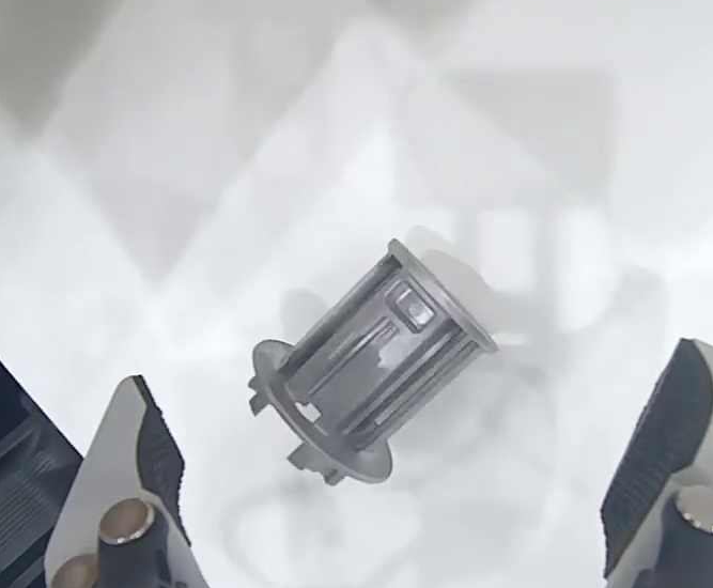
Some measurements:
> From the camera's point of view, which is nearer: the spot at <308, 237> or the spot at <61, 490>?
the spot at <308, 237>
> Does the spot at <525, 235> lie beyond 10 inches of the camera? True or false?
false
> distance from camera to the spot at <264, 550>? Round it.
approximately 9 inches
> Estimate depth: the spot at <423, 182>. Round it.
approximately 7 inches
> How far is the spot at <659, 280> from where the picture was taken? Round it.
approximately 6 inches
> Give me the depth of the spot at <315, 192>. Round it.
approximately 8 inches
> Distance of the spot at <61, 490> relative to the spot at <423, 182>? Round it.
approximately 27 inches
